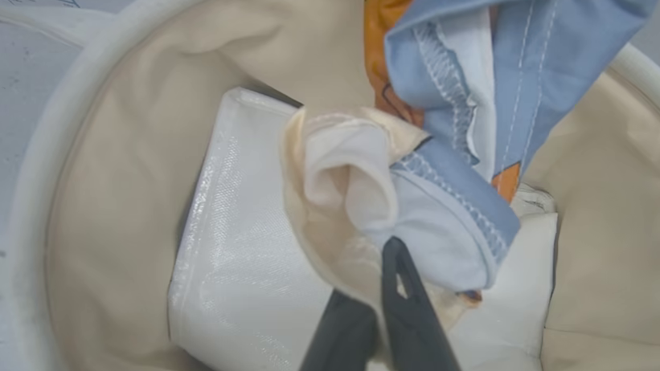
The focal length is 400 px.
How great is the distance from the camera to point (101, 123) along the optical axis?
0.20 meters

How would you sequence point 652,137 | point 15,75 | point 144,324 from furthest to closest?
point 15,75 → point 144,324 → point 652,137

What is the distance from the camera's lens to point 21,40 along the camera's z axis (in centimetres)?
40.7

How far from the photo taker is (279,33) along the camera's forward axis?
0.689ft

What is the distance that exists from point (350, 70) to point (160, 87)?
0.10 metres

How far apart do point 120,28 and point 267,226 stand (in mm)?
137

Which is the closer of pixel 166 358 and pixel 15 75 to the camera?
pixel 166 358

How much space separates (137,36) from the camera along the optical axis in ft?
0.62

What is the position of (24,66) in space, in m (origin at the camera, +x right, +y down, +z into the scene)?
(-0.277, -0.109, 0.400)

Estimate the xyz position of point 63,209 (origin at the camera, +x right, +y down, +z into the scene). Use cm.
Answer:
(-11.5, 1.1, 18.7)

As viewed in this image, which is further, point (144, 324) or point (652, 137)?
point (144, 324)

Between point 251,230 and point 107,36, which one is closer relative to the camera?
point 107,36

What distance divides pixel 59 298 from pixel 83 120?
78 mm

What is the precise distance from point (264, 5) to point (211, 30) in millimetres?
30

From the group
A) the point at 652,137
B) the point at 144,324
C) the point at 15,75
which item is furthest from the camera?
the point at 15,75

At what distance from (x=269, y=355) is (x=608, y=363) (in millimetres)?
200

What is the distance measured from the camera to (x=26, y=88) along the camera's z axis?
39.4 centimetres

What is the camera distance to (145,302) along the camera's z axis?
23.2cm

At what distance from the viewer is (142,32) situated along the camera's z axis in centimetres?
18.9

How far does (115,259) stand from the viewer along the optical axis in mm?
216

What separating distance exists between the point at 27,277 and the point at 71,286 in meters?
0.02

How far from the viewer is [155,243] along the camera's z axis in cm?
24.1

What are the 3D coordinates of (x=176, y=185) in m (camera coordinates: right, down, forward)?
(-0.090, 0.000, 0.251)
